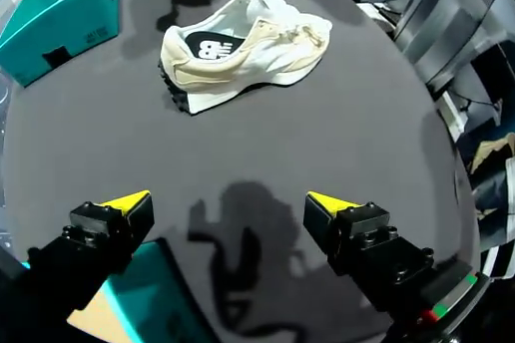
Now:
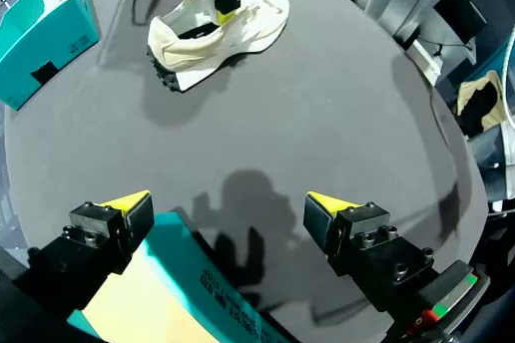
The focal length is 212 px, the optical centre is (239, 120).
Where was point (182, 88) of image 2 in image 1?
[192, 110]
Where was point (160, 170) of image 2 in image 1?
[151, 194]
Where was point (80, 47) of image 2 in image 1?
[97, 38]
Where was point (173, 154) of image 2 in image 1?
[168, 181]
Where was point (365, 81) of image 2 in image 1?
[393, 137]
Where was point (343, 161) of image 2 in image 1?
hidden
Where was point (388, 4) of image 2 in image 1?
[427, 50]
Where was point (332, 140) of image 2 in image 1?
[344, 199]
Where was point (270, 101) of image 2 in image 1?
[287, 144]
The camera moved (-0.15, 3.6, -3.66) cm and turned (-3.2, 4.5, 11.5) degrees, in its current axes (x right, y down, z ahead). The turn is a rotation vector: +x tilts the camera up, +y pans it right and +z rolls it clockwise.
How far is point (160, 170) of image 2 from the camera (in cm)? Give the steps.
Match in image 1: (151, 194)
Lens distortion: too large to triangulate
Depth by eye ≈ 28.4 cm
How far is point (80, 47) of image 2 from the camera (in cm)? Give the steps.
Match in image 1: (97, 38)
Lens distortion: too large to triangulate
Depth by eye ≈ 35.0 cm
